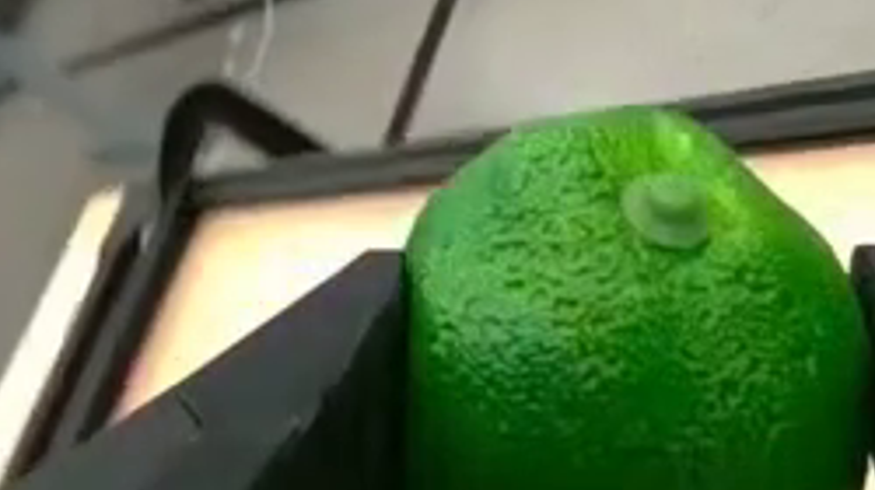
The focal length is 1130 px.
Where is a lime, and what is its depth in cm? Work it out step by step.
Position in the image: (635, 407)
Endpoints: (403, 399), (871, 434)
Apparent span = √((871 - 403)² + (434 - 399)²) = 469 px
Physical span ≈ 3.9 cm
Distance from the camera = focal length × physical span / apparent span = 1130 × 3.9 / 469 = 9.4 cm
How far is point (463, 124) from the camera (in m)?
2.11
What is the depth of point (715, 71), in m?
1.74
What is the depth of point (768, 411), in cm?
9.0
